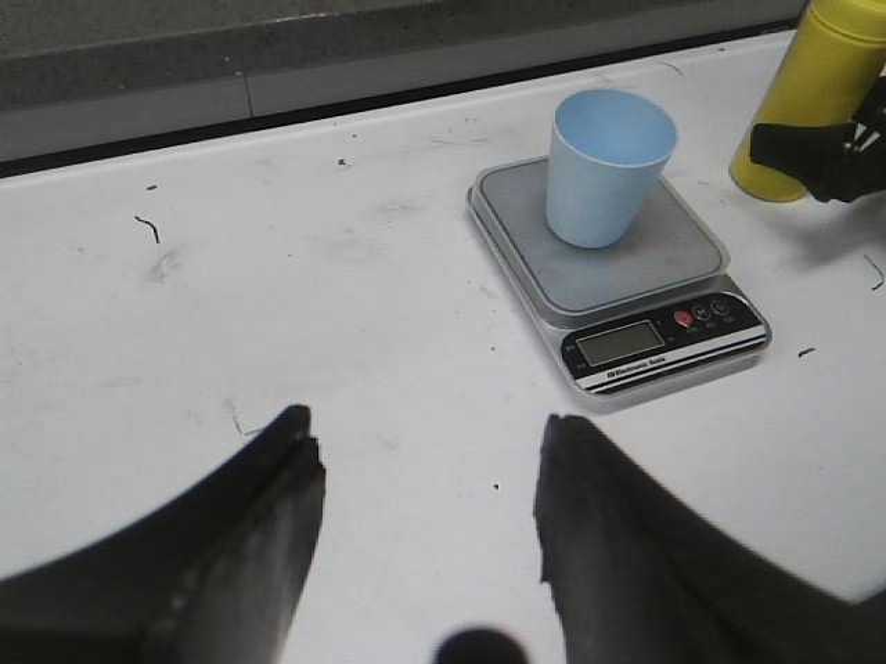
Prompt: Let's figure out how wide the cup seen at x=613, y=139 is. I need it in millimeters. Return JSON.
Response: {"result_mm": 68}

